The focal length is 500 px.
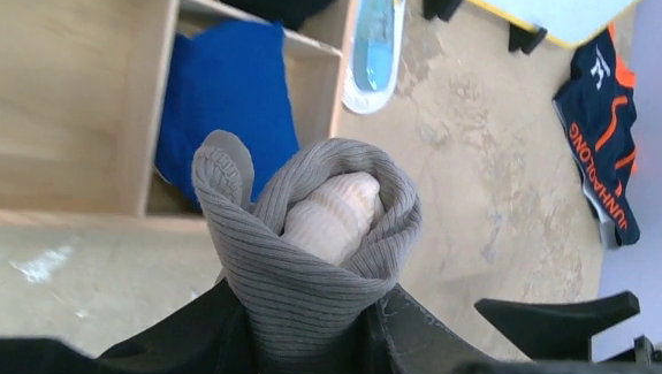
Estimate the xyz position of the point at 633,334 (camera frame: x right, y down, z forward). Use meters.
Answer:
(0.467, 0.227, 0.748)

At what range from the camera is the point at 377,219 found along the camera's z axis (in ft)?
0.369

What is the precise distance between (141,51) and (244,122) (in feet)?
0.201

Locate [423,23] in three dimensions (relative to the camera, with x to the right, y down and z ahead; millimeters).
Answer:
(80, -141, 420)

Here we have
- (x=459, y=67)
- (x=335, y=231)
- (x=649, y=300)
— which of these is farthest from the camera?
(x=649, y=300)

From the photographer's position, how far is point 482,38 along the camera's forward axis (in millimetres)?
483

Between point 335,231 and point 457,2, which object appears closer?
point 335,231

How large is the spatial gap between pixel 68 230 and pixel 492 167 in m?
0.406

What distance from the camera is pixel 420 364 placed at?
69mm

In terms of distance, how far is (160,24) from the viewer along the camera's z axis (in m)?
0.231

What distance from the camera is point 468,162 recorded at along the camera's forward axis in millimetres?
489

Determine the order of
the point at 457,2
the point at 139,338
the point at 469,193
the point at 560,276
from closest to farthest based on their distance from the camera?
the point at 139,338 → the point at 457,2 → the point at 469,193 → the point at 560,276

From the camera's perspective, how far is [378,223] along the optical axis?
0.364 ft

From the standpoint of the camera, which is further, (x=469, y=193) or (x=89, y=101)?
(x=469, y=193)

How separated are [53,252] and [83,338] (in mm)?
51

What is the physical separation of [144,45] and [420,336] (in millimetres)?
215

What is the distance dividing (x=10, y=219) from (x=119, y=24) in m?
0.113

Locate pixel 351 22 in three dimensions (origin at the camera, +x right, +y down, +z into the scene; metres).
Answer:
(0.013, -0.101, 0.302)

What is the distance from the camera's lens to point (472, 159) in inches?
19.47

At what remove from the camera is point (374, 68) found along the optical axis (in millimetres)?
362

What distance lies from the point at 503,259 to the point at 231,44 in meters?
0.428

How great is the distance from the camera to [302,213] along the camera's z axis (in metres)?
0.103

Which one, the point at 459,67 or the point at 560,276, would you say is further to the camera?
the point at 560,276
